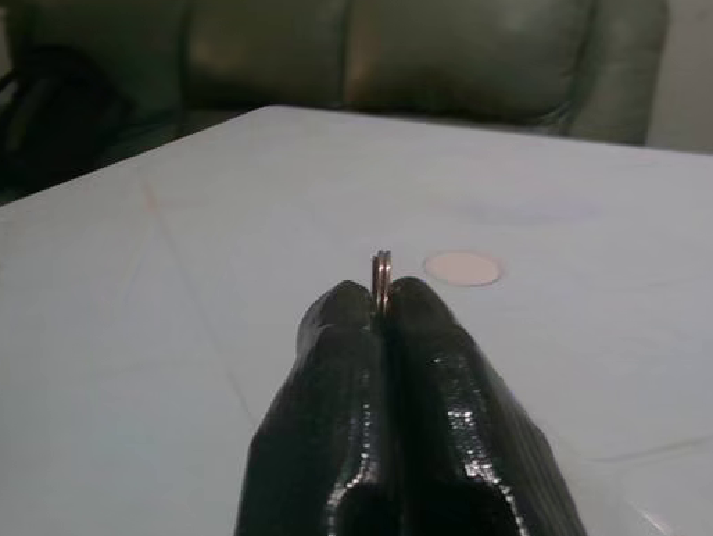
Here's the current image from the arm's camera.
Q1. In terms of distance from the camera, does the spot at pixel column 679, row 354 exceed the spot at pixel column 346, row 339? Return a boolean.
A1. true

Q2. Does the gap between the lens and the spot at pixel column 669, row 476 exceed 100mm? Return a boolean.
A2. true

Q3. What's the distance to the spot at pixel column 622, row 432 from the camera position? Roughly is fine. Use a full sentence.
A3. The estimated depth of the spot at pixel column 622, row 432 from the camera is 224mm.

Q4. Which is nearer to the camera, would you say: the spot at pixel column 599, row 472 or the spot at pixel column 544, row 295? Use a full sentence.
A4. Comparing the spot at pixel column 599, row 472 and the spot at pixel column 544, row 295, the smaller distance from the camera belongs to the spot at pixel column 599, row 472.

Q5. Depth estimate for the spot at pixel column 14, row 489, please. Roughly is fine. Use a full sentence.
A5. The z-distance from the camera to the spot at pixel column 14, row 489 is 192mm.

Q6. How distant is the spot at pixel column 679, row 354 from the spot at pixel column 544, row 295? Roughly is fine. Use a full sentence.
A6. Going straight from the spot at pixel column 544, row 295 to the spot at pixel column 679, row 354 covers 74mm.

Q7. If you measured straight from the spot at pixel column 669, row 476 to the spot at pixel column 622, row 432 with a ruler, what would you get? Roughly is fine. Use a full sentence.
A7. distance from the spot at pixel column 669, row 476 to the spot at pixel column 622, row 432 is roughly 24mm

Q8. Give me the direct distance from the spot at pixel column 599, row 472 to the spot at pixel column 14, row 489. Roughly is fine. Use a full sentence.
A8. The spot at pixel column 14, row 489 lies at a distance from the spot at pixel column 599, row 472 of about 209mm.

